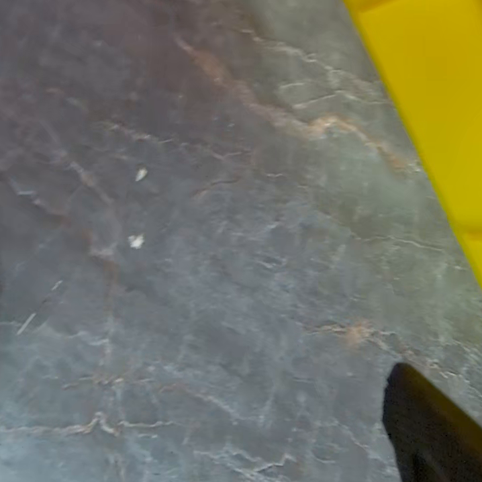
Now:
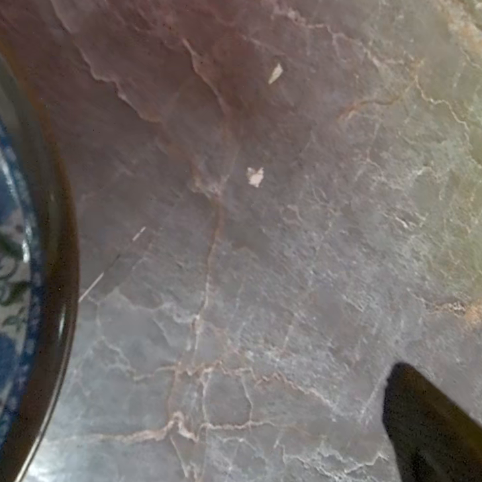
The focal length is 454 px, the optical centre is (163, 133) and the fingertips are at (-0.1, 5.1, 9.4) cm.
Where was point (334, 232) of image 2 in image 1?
[206, 275]
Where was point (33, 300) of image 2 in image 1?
out of view
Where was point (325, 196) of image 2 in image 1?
[194, 250]
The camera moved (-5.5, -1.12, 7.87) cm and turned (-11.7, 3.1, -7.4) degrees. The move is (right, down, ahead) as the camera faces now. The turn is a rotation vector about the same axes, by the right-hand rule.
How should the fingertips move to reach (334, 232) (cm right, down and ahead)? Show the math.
Match in image 1: (206, 275)
Lens distortion: small
With the camera's turn undone = (206, 275) rotated by (11.7, -3.1, 7.4) degrees = (168, 181)
Parallax in x = 168 - 334 = -166 px
Pixels from centre = 168 - 163 = 5 px
Depth = (focal length * move right - pixels from centre * move ahead) / parallax = (454 * (-5.5) - 5 * 7.87) / (-166) = (-2497 - 39.35) / (-166) = -2536.35 / (-166) = 15.3 cm
Right of the camera ≈ 5.8 cm
Down from the camera ≈ 3.1 cm
From the fingertips = (right, down, depth) - fingertips = (5.8, 3.1, 15.3) - (-0.1, 5.1, 9.4) = (5.9, -2.0, 5.9) cm
If I closed now, would that point be between the fingertips? no
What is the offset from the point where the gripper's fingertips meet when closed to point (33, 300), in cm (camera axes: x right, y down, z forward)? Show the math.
Match in image 1: out of view, so can't triangulate
Depth by eye ≈ 10.0 cm
Right of the camera ≈ -2.9 cm
Down from the camera ≈ 3.4 cm
From the fingertips = (right, down, depth) - fingertips = (-2.9, 3.4, 10.0) - (-0.1, 5.1, 9.4) = (-2.8, -1.7, 0.6) cm
If I closed now, would that point be between the fingertips? maybe
